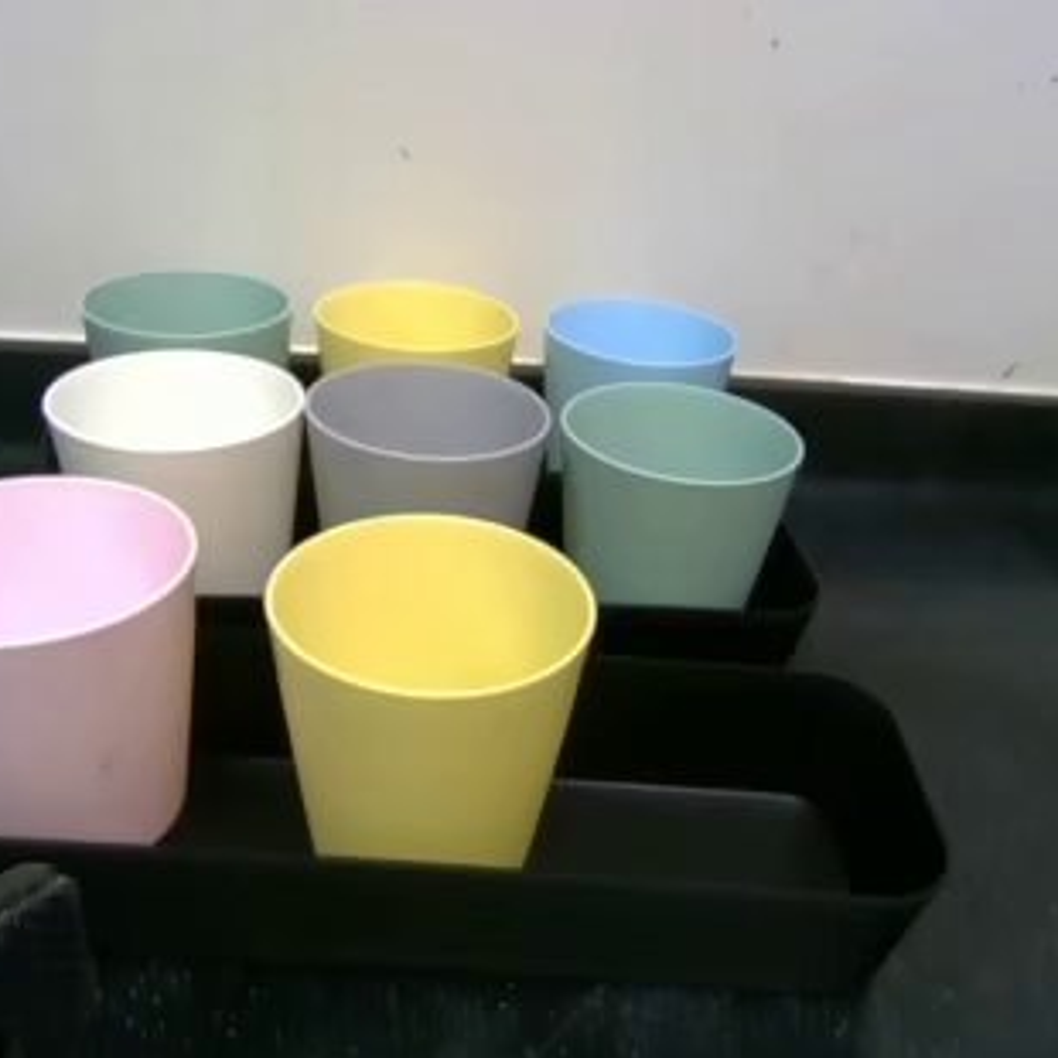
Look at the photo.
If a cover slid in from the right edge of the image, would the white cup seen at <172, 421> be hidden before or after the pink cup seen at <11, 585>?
before
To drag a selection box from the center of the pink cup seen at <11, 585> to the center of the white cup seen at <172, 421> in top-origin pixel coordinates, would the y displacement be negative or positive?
negative
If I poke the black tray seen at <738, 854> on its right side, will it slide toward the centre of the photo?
yes
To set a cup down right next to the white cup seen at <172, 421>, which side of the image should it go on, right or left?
left
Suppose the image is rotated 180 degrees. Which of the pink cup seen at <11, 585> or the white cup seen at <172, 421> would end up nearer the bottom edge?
the white cup
